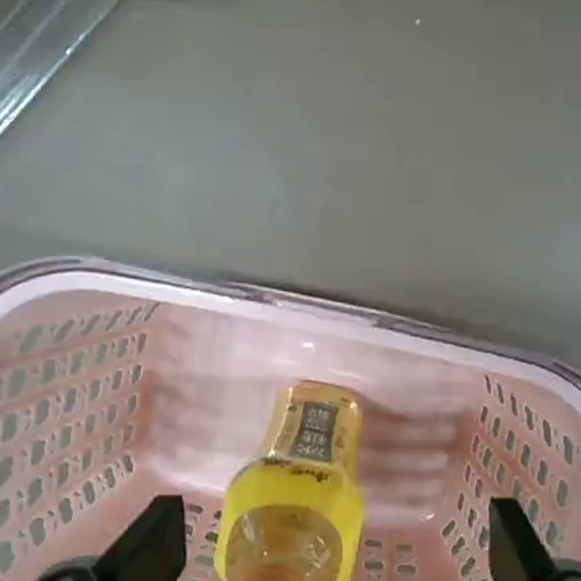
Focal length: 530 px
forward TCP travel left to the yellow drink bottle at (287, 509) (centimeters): 5
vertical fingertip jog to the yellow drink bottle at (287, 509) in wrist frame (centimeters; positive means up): -3
